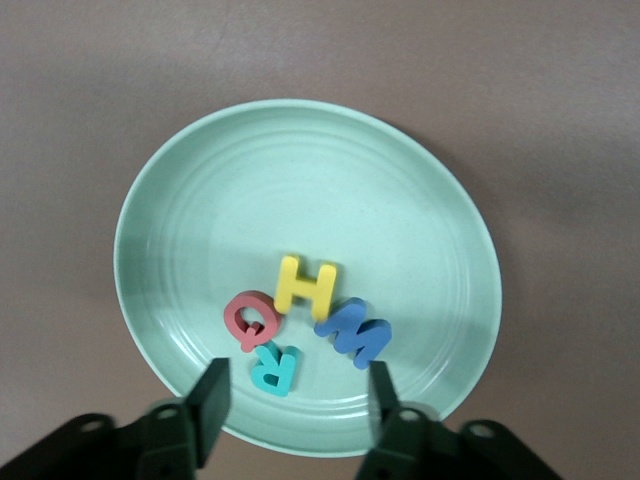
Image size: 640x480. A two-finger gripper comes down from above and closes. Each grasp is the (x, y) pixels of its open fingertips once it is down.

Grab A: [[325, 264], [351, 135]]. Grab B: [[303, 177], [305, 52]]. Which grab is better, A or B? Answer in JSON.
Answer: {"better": "B", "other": "finger_hits_object"}

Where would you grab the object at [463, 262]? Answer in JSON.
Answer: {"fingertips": [[277, 188], [297, 43]]}

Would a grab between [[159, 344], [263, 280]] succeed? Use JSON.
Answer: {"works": false, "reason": "slips"}

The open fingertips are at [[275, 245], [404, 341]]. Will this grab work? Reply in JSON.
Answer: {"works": true}

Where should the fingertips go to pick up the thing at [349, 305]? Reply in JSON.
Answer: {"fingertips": [[233, 343], [340, 256]]}

